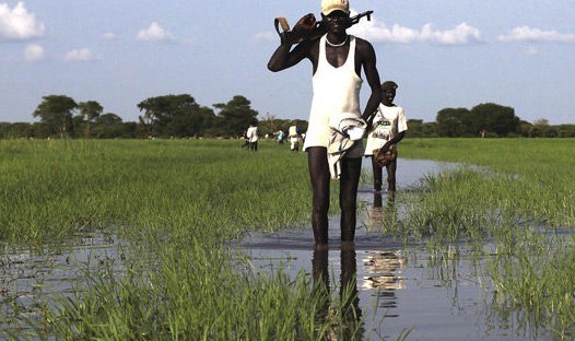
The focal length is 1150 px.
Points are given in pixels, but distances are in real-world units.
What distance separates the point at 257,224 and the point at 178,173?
1221cm

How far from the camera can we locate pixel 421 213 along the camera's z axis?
45.6 ft

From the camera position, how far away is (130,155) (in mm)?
34468

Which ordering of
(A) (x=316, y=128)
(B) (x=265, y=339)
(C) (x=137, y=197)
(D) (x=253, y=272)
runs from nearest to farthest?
(B) (x=265, y=339), (D) (x=253, y=272), (A) (x=316, y=128), (C) (x=137, y=197)

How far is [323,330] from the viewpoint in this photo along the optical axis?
5558 millimetres

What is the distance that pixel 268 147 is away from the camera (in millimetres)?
62877

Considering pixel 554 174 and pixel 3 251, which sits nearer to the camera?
pixel 3 251

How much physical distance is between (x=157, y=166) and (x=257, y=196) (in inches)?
454

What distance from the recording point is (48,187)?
724 inches

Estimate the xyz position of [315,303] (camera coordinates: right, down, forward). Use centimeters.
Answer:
(15, 73, 634)

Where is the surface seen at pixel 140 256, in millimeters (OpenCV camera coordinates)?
(-1214, 710, 9569)

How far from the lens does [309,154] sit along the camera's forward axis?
10541 millimetres

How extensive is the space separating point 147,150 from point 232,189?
74.3ft

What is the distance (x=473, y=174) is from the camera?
24998mm

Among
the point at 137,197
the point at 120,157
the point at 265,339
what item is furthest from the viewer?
the point at 120,157

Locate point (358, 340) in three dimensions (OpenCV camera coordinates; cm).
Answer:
(37, 89, 603)

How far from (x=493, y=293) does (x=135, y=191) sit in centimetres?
1064

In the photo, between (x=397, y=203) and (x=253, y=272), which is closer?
(x=253, y=272)

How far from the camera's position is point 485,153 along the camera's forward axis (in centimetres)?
4746

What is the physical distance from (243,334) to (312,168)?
475 cm

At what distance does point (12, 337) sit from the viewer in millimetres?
5695

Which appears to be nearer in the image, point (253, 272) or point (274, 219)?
point (253, 272)

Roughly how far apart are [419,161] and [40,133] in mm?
41543
